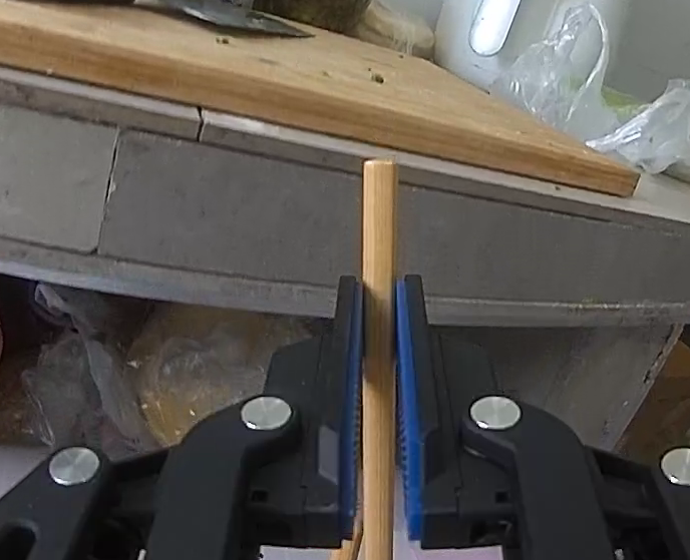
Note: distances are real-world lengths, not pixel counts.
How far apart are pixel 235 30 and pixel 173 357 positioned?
10.15 inches

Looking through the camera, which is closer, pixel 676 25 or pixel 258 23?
pixel 258 23

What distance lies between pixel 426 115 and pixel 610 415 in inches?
15.88

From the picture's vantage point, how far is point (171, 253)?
0.844 feet

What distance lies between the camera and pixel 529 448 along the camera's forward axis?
0.079 m

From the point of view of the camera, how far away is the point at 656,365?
21.38 inches

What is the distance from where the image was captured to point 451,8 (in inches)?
26.12

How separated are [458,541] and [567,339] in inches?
17.81

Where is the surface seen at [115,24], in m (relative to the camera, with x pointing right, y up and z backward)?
(-0.111, 0.116, -0.258)

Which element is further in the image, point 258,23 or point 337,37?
point 337,37

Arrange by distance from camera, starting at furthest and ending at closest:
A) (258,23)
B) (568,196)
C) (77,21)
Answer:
(258,23)
(568,196)
(77,21)

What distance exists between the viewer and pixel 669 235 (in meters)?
0.367

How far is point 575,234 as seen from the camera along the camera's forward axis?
1.092 feet

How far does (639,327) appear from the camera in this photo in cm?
49.6

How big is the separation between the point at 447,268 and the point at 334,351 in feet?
0.705

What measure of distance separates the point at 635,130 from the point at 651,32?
2.274 feet

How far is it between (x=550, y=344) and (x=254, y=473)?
1.553 ft

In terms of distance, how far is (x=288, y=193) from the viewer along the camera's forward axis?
0.261 metres

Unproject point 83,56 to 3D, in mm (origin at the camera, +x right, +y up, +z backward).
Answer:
(-104, 83, -215)

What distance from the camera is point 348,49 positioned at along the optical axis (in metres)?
0.467

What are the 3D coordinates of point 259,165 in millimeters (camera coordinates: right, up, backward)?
(-36, 47, -251)

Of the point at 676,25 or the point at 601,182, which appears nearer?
the point at 601,182

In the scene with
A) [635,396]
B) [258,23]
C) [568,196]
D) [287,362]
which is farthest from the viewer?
[635,396]
